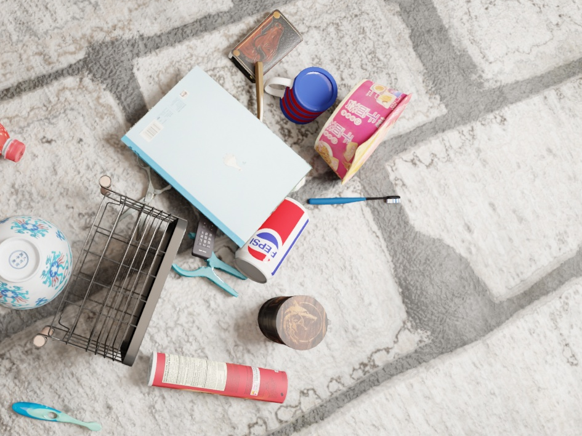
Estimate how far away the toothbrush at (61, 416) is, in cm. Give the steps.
Edges: (11, 405), (100, 425)
Physical size across the view ≈ 13.5 cm
Size in pixels = √((100 - 11)² + (425 - 405)²) = 91 px
Focal length ≈ 570 px
Depth = focal length × physical size / size in pixels = 570 × 13.5 / 91 = 84.6 cm
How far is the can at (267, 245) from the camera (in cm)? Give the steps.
Edges: (304, 208), (243, 274)
Physical size across the view ≈ 14.3 cm
Size in pixels = √((304 - 243)² + (274 - 208)²) = 90 px
Depth = focal length × physical size / size in pixels = 570 × 14.3 / 90 = 90.6 cm
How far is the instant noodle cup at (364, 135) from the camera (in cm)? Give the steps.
Edges: (410, 93), (340, 178)
Physical size across the view ≈ 17.8 cm
Size in pixels = √((410 - 340)² + (178 - 93)²) = 110 px
Depth = focal length × physical size / size in pixels = 570 × 17.8 / 110 = 92.2 cm
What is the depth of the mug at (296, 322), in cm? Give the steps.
Edges: (257, 322), (327, 322)
Physical size across the view ≈ 10.9 cm
Size in pixels = 327 - 257 = 70 px
Depth = focal length × physical size / size in pixels = 570 × 10.9 / 70 = 88.8 cm
